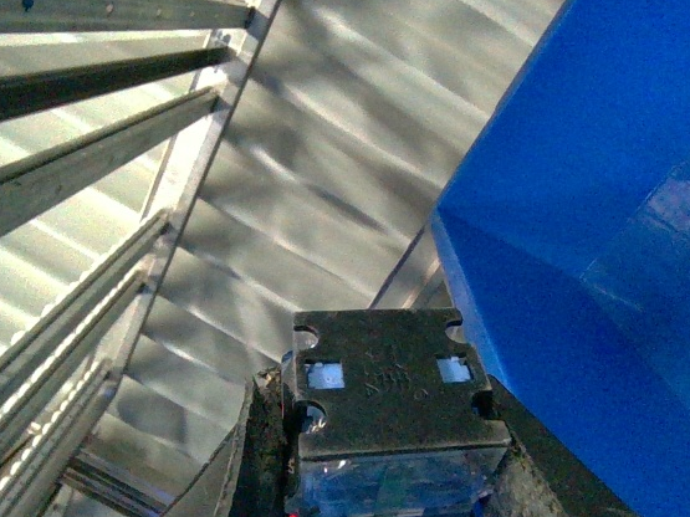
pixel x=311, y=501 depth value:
79 mm.
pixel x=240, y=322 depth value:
1205 mm.
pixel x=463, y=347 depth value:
90 mm.
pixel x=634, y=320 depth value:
412 mm.
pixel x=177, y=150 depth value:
1003 mm.
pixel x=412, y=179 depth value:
1052 mm.
